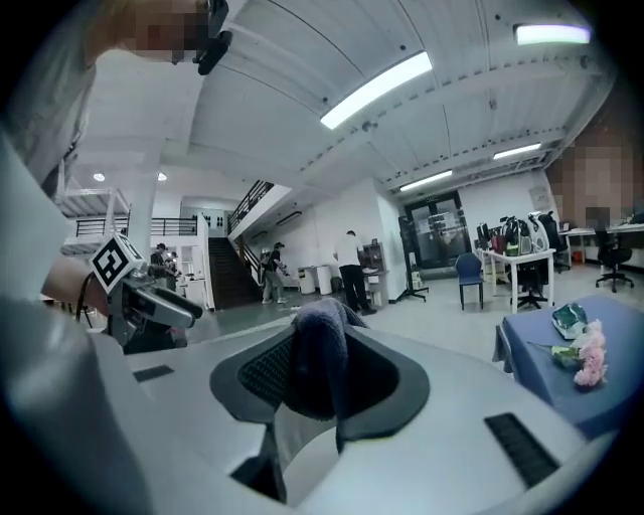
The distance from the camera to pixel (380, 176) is 10.5 feet.
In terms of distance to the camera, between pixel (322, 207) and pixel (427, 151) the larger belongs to pixel (322, 207).
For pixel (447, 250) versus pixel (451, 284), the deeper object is pixel (447, 250).
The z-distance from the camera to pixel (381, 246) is 9.6 feet.
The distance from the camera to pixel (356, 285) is 8.7 feet.
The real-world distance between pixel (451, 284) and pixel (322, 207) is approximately 12.8 feet.
